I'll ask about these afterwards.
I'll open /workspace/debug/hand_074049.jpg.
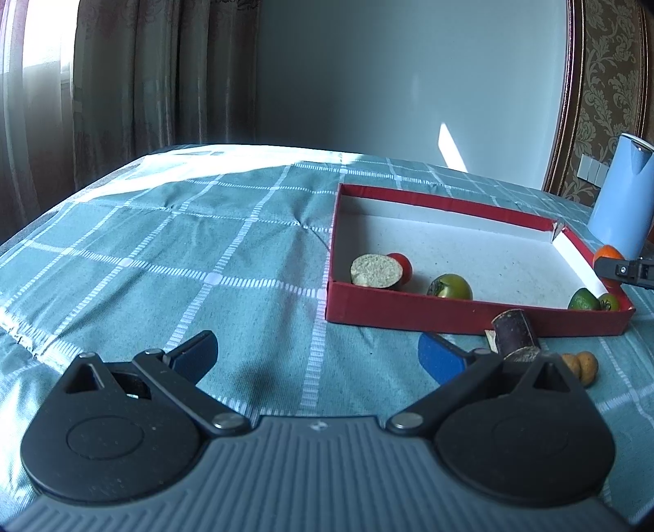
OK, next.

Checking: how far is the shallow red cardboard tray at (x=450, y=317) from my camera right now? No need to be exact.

It's about 182mm away.

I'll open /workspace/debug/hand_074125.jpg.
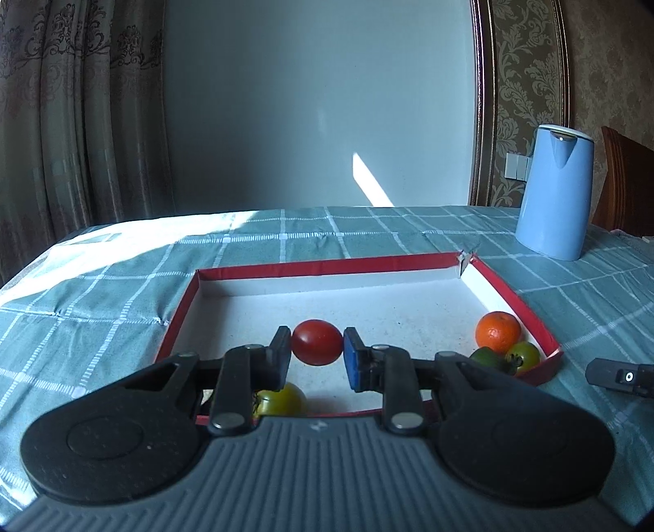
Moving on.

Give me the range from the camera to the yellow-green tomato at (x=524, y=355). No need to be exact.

Maybe 185mm.

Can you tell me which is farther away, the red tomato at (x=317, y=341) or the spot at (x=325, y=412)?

The spot at (x=325, y=412) is more distant.

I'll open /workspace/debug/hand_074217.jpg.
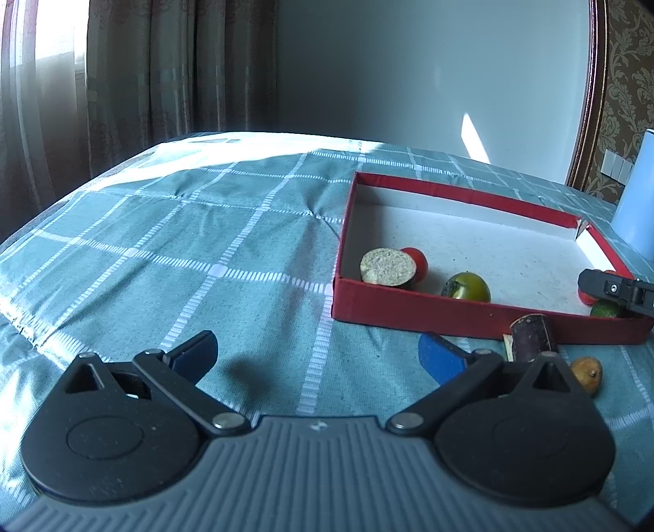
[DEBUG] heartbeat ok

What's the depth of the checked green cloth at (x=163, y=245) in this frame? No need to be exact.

The checked green cloth at (x=163, y=245) sits about 241mm away.

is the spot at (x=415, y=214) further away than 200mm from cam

yes

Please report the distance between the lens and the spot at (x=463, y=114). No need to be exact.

It's roughly 899mm from the lens.

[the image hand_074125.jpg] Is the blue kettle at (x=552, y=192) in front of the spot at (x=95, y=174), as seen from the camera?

yes

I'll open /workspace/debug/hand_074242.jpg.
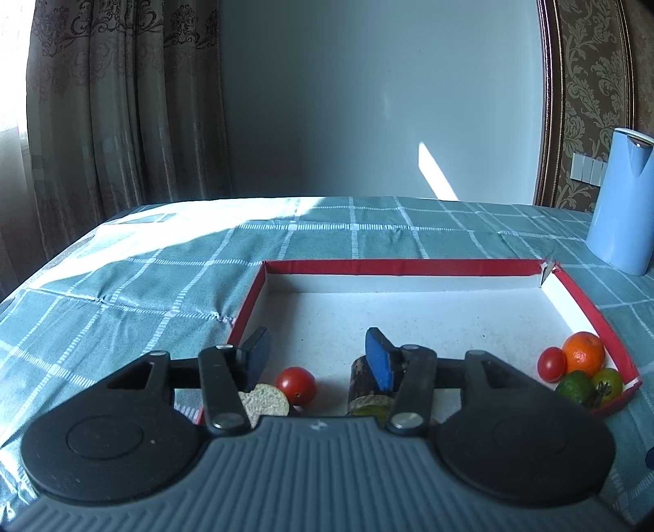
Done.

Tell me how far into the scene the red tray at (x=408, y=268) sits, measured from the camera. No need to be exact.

The camera is 284mm from the red tray at (x=408, y=268).

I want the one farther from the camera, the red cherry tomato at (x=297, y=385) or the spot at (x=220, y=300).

The spot at (x=220, y=300), it's more distant.

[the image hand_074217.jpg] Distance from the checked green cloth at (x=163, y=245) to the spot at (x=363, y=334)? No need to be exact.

Somewhere around 183mm.

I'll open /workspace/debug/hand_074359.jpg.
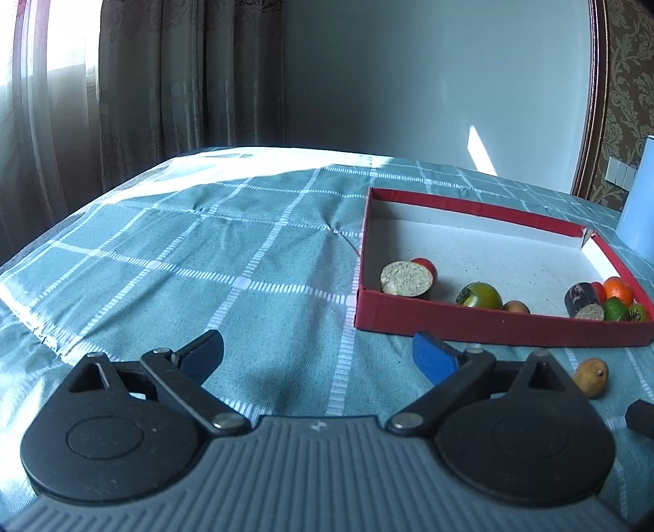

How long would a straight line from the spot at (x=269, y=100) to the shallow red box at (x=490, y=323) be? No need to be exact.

It comes to 1248mm.

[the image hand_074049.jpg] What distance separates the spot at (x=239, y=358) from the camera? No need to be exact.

The spot at (x=239, y=358) sits about 164mm away.

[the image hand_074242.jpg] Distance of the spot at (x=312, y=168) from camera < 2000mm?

yes

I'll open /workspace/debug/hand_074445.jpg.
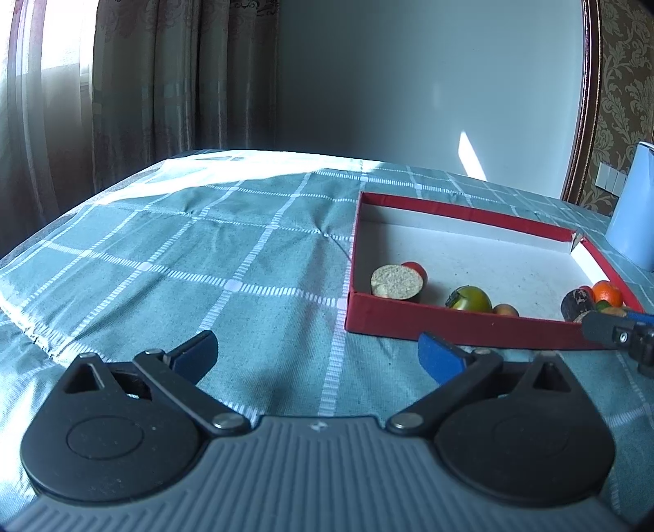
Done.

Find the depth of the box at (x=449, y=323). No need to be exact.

Its depth is about 175mm.

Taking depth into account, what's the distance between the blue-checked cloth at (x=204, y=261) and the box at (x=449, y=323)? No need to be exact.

201mm

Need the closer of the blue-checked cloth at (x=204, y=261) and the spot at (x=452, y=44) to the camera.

The blue-checked cloth at (x=204, y=261) is closest.

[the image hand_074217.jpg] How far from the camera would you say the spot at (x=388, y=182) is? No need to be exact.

About 312mm from the camera.

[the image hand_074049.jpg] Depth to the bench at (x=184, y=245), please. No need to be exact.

262mm, roughly.

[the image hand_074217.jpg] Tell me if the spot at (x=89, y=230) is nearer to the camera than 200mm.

no

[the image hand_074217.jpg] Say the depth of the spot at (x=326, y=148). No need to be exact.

Somewhere near 493mm.

